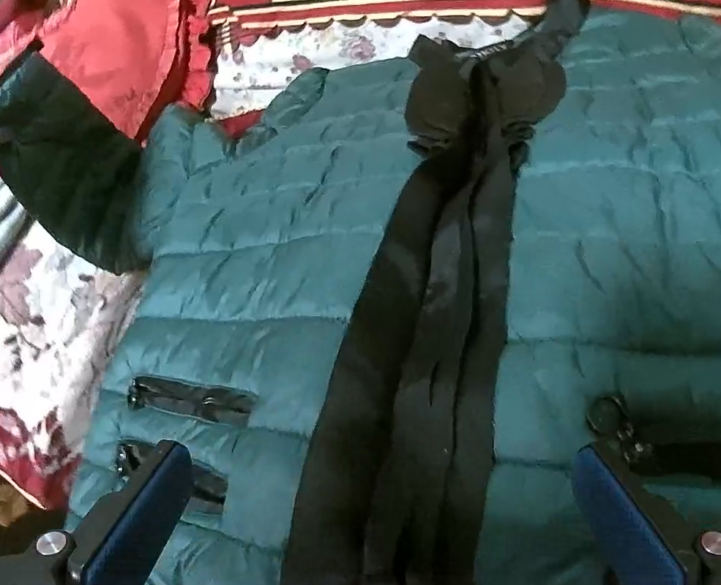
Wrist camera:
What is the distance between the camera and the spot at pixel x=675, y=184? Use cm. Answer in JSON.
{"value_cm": 16.2}

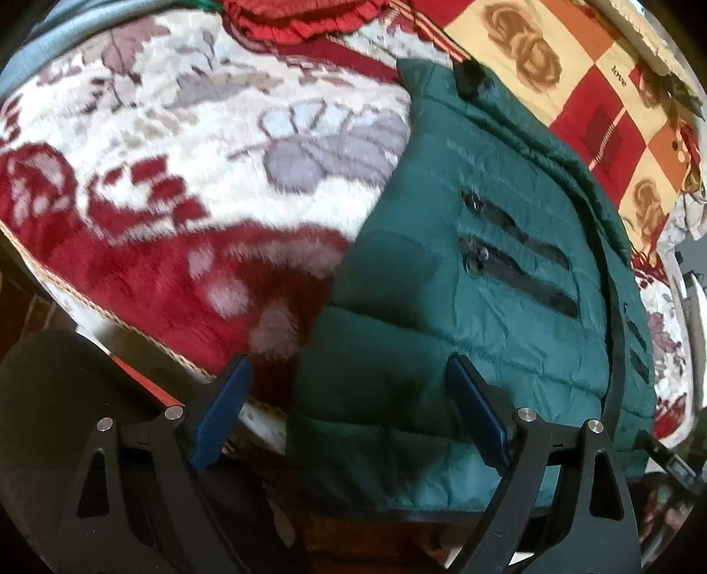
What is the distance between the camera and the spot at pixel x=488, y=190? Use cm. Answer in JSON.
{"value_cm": 16.2}

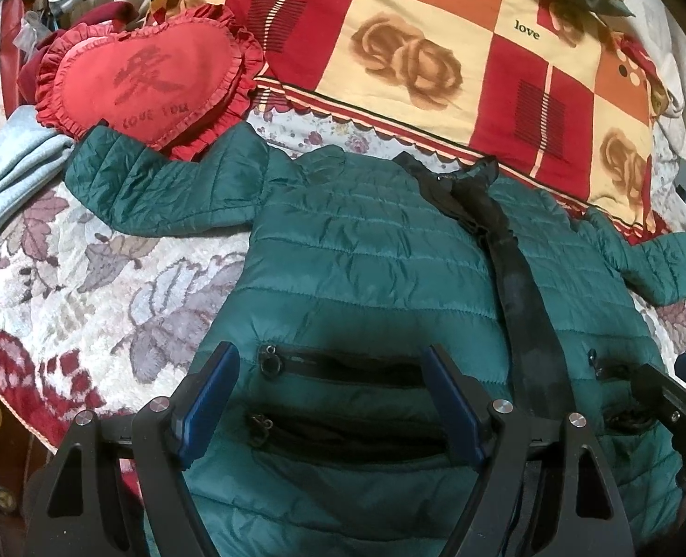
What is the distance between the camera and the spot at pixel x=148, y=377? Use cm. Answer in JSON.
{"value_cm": 17.2}

